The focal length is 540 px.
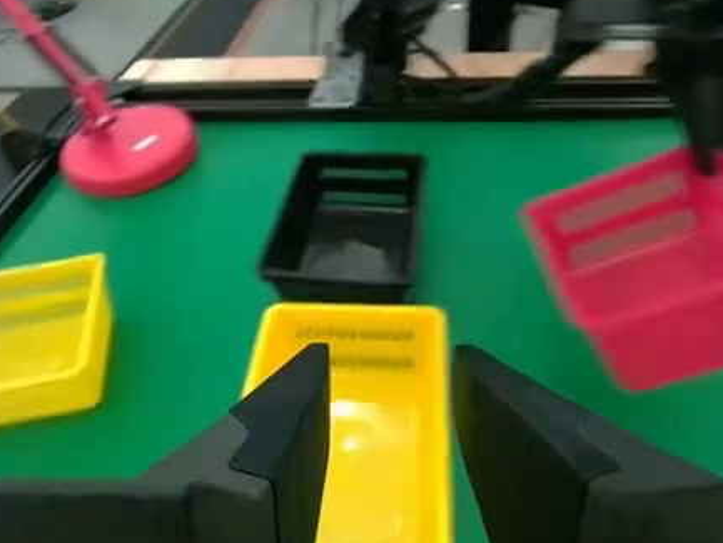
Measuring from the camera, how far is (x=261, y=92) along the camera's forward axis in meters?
0.689

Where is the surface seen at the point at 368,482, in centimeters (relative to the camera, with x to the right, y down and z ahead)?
(0.4, 13.0, 33.3)

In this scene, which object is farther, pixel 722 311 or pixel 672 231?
pixel 672 231

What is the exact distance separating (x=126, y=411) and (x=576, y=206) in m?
0.346

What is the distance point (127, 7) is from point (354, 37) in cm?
362.1

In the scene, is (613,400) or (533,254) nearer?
(613,400)

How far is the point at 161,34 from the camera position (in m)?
3.117

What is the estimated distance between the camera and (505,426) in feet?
0.254

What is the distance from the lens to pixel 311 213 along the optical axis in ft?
1.642

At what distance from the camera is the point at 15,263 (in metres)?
0.503

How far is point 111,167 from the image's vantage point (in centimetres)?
56.1

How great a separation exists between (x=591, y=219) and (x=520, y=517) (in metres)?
0.329

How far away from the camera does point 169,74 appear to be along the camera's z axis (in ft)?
2.479

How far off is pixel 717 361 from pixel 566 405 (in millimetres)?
258

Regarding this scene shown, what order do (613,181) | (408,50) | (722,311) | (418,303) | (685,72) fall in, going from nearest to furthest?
(722,311), (685,72), (613,181), (418,303), (408,50)

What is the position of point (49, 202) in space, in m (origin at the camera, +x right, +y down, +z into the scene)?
(-0.337, -0.074, 0.569)

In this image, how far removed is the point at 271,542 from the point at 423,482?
28.6 centimetres

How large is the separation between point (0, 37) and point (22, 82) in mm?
804

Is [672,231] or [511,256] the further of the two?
[511,256]

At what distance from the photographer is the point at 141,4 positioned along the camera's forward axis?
3.533 meters

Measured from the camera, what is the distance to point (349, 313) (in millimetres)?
351

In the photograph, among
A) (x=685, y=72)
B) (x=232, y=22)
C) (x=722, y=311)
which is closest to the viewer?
(x=722, y=311)

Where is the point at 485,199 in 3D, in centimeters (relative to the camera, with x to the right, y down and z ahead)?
(11.8, -6.9, 52.7)
